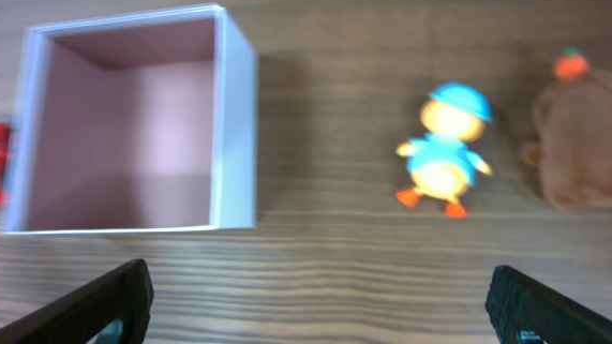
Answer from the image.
If something struck the blue cap @ [453, 93] on its right as seen in the photo, would the blue cap @ [453, 93] move toward the edge or the middle of the frame?
the middle

Suppose a robot drags the brown plush @ [601, 152] a little to the left. Relative to the image, is that toward the centre or away from the centre?
toward the centre

Suppose the blue cap @ [453, 93] is to be moved into the brown plush @ [601, 152]'s column of the photo. Is the needed shift toward the left?
no

